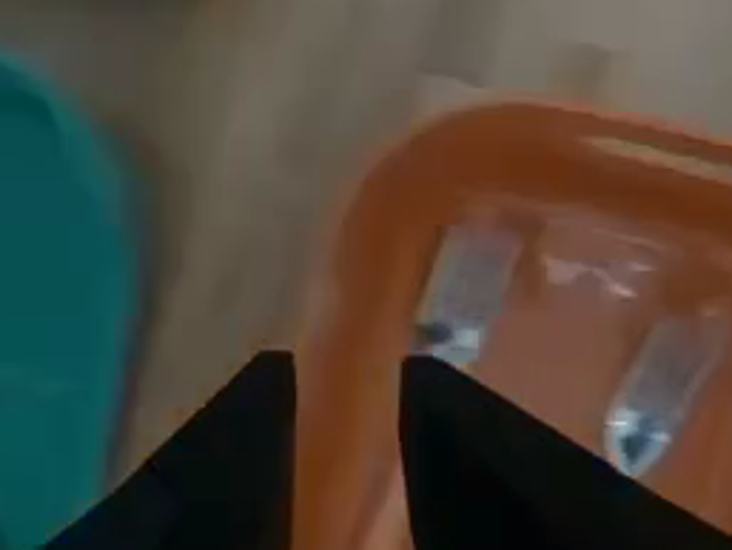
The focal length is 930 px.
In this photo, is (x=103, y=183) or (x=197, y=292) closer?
(x=103, y=183)

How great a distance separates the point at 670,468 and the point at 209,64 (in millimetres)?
236

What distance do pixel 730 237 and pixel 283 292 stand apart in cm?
16.6

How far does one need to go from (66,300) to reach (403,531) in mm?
162

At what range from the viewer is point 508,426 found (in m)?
0.087

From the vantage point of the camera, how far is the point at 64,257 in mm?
364

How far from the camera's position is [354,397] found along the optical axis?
0.357 m

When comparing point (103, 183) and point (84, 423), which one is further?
point (84, 423)

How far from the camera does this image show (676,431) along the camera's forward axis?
0.361 meters

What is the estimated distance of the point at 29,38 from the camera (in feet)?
1.182

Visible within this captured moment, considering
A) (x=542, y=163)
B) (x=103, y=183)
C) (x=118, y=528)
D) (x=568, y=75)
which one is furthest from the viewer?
(x=568, y=75)

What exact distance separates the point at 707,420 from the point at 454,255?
0.113 metres

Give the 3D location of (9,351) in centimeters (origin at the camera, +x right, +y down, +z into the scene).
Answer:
(-14.8, 3.2, 37.0)

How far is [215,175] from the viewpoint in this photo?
0.363 meters

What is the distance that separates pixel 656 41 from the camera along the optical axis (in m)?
0.351

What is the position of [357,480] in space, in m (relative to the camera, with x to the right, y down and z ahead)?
(-0.004, 0.079, 0.362)

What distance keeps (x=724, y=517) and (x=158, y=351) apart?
22.6 centimetres

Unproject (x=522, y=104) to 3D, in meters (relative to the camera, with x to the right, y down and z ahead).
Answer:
(0.039, -0.043, 0.237)

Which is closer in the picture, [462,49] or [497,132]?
[497,132]

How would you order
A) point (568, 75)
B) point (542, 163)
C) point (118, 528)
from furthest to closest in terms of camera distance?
1. point (568, 75)
2. point (542, 163)
3. point (118, 528)

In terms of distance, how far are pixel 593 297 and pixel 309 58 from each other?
5.59 inches

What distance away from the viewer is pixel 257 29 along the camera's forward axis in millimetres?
356

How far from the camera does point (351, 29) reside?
0.355 meters
